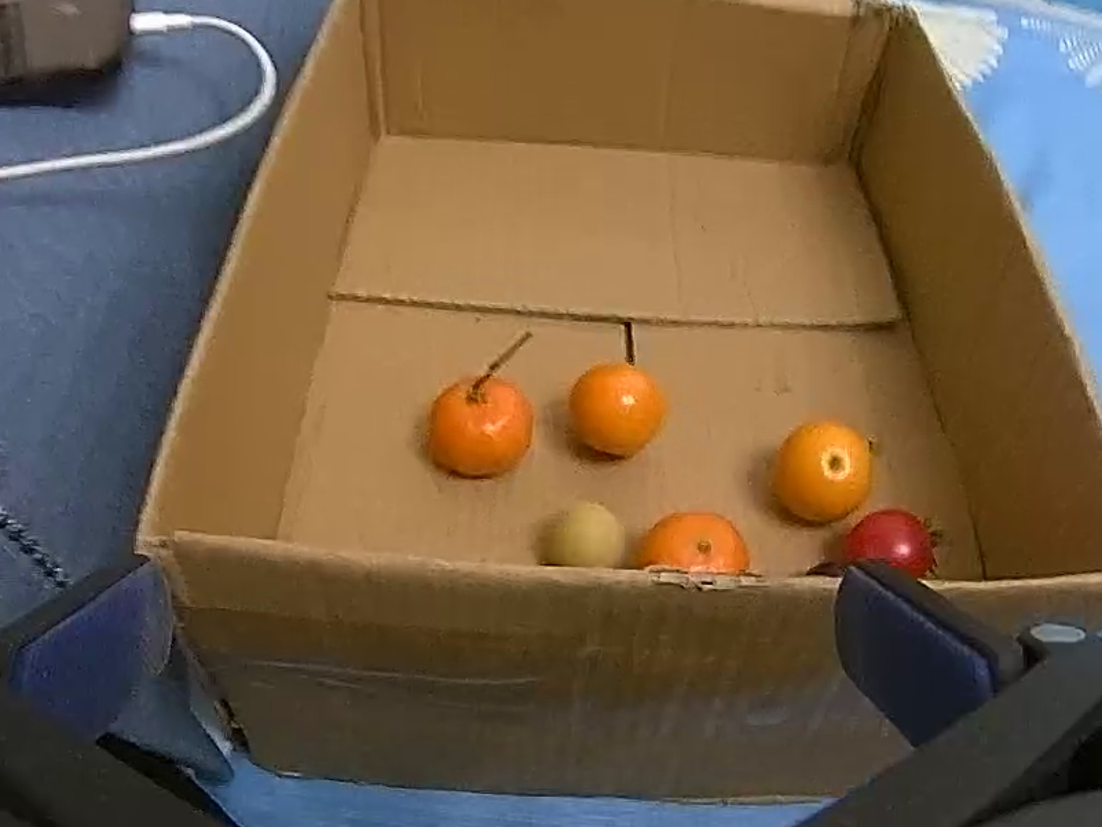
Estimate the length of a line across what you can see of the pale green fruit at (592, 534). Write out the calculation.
True size ~ 3.2 cm
Edges: (538, 534), (625, 534)
Apparent size = 625 - 538 = 87 px
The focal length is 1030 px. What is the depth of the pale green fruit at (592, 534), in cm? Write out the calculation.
Distance from the camera = focal length * true size / apparent size = 1030 * 3.2 / 87 = 37.9 cm
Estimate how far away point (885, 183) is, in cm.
49.6
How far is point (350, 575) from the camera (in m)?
0.247
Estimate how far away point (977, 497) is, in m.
0.368
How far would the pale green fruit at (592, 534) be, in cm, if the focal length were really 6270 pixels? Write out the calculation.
Distance from the camera = focal length * true size / apparent size = 6270 * 3.2 / 87 = 230.6 cm
